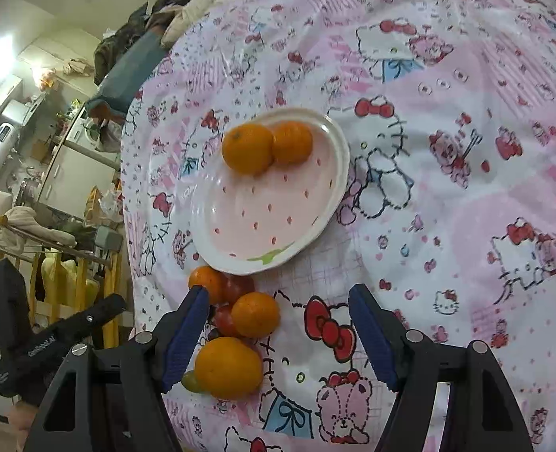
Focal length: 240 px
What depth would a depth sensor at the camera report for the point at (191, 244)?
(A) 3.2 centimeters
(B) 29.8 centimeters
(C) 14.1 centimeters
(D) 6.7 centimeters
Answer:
B
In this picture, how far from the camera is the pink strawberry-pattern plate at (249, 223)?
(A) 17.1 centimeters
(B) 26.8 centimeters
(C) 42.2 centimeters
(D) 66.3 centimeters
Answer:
B
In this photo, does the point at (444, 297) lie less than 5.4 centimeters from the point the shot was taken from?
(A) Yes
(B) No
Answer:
B
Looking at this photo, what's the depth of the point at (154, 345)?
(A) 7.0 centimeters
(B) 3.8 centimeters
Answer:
A
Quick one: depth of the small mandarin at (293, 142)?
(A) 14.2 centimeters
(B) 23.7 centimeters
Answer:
B
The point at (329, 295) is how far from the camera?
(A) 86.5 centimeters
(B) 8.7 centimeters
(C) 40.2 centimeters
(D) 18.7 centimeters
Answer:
D
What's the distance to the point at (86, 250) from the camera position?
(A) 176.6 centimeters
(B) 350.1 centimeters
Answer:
A
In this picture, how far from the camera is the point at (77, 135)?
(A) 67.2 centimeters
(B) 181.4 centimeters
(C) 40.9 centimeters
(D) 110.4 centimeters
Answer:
B
